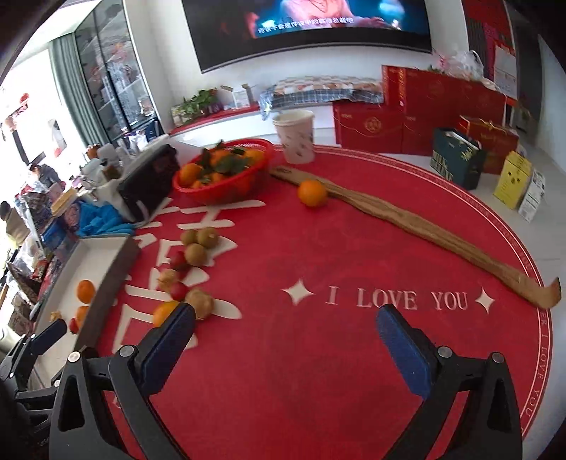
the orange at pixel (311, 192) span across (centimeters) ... 3.6
